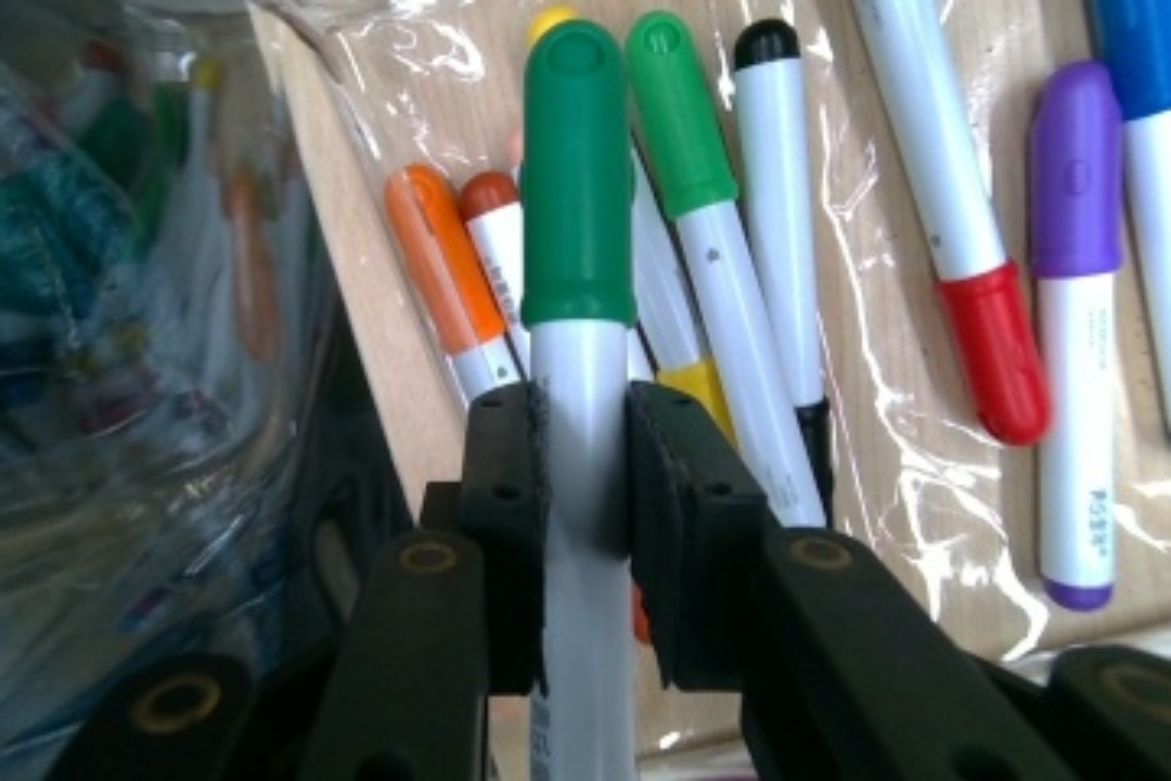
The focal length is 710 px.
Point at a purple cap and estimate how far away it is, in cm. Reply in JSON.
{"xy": [1075, 164], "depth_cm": 15.8}
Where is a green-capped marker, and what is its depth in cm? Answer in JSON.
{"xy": [574, 170], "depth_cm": 10.9}
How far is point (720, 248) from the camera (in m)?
0.163
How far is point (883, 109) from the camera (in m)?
0.171
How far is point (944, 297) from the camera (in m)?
0.172
